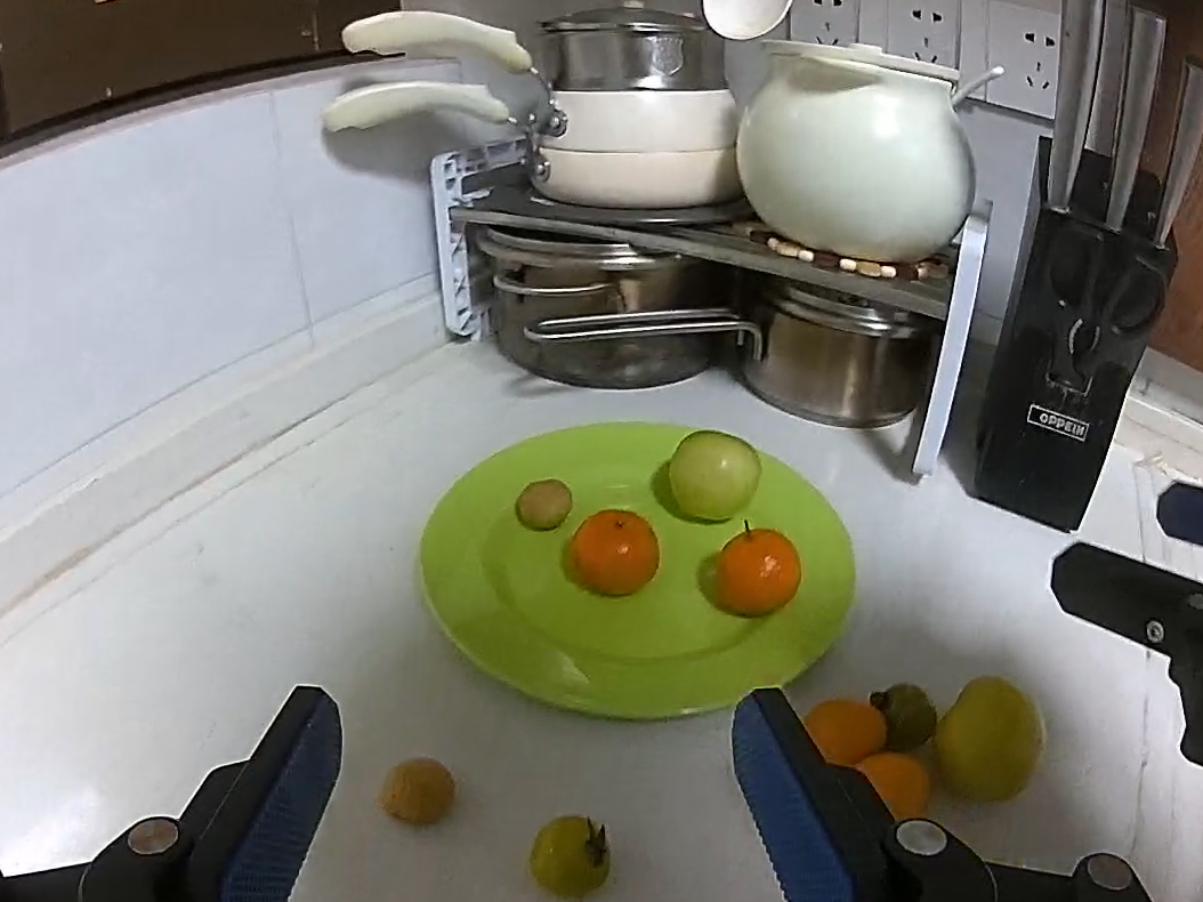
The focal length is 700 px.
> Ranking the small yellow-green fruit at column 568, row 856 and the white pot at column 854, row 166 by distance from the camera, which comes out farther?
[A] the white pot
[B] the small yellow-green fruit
A
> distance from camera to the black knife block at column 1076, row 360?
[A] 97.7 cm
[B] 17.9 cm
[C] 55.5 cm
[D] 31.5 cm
D
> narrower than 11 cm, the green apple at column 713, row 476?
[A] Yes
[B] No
A
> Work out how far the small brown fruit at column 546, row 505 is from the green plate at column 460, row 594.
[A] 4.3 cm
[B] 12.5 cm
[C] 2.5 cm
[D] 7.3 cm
D
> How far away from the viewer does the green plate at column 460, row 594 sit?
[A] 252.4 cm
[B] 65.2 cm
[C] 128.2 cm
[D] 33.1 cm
D
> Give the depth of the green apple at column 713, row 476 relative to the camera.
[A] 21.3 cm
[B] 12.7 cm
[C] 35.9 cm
C
